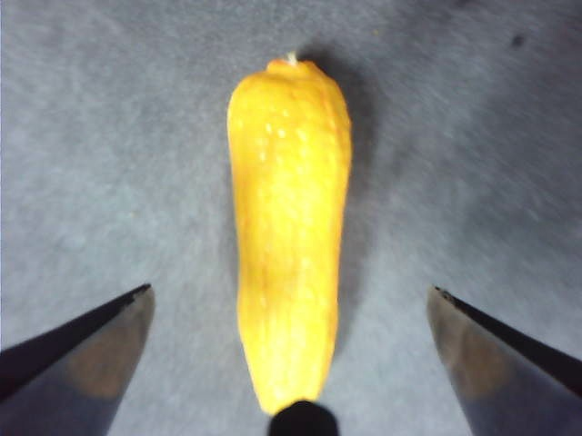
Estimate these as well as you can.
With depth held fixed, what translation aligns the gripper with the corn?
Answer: 0.3 centimetres left / 2.2 centimetres up.
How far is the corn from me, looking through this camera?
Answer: 13.0 centimetres.
